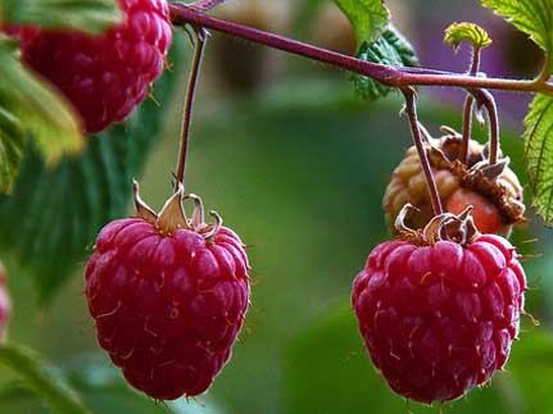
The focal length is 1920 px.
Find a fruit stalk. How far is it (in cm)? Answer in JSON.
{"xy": [190, 104], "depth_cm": 23.6}
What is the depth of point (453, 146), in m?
0.268
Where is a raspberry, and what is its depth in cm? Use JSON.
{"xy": [167, 298], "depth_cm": 23.3}
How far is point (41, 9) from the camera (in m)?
0.184
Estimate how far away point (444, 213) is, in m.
0.247
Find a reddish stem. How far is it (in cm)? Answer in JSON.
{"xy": [368, 68], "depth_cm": 23.0}
